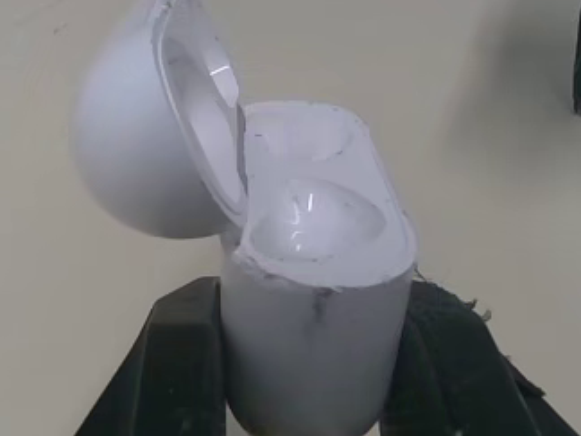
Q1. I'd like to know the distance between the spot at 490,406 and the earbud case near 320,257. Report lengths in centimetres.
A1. 2.2

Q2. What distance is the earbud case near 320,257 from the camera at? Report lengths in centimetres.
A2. 7.1

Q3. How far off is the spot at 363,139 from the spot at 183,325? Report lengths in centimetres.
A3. 3.5

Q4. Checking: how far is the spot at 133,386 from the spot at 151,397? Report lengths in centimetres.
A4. 0.3

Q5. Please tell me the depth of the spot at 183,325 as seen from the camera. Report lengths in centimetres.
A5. 7.4

